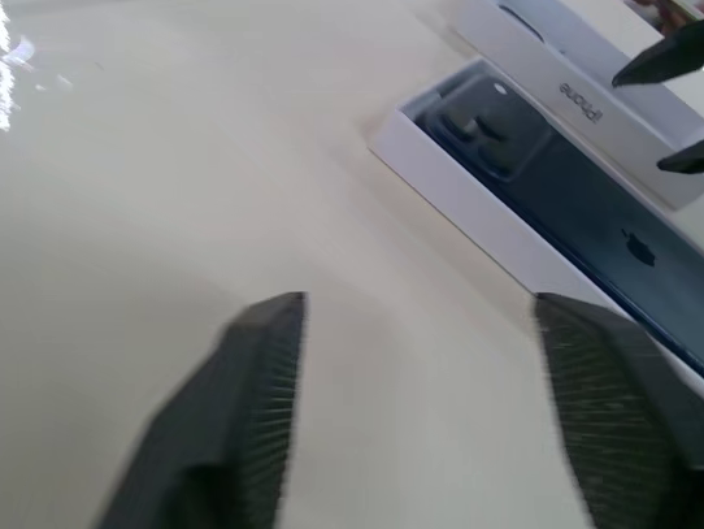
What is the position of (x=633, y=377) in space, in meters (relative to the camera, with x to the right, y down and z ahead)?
(0.037, 0.015, 0.066)

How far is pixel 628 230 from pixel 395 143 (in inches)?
3.97

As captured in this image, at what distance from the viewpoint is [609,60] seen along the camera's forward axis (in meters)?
0.32

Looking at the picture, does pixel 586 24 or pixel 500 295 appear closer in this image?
pixel 500 295

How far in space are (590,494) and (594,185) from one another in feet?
0.54

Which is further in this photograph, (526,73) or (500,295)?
(526,73)

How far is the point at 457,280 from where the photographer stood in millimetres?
179

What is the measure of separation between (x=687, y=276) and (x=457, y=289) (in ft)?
0.34

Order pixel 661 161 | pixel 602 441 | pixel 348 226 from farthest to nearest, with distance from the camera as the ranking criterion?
pixel 661 161
pixel 348 226
pixel 602 441

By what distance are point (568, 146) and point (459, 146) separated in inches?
2.61

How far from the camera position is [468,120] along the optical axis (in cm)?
19.2

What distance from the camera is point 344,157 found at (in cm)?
19.2

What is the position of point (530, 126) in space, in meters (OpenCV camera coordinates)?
(0.075, -0.058, 0.211)

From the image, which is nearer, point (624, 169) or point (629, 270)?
point (629, 270)

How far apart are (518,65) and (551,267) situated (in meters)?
0.17

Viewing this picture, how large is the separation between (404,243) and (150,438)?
12.5 cm

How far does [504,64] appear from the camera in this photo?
29.2cm

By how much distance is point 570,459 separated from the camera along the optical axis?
3.20 inches

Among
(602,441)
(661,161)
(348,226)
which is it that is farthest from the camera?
(661,161)

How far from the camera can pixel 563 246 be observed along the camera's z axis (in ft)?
0.57

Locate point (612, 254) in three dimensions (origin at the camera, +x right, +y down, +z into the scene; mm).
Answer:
(97, -4, 185)

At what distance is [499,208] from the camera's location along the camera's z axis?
0.573 ft

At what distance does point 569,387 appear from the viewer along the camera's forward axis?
3.28 inches
